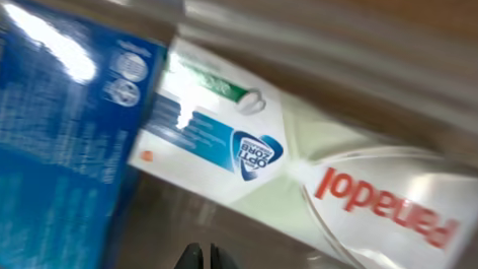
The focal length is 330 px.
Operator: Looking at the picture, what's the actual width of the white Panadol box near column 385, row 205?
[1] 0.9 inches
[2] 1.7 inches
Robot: 2
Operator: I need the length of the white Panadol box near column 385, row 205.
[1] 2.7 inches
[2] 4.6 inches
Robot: 2
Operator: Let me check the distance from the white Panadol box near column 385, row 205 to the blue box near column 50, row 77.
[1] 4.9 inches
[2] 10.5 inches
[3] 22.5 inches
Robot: 1
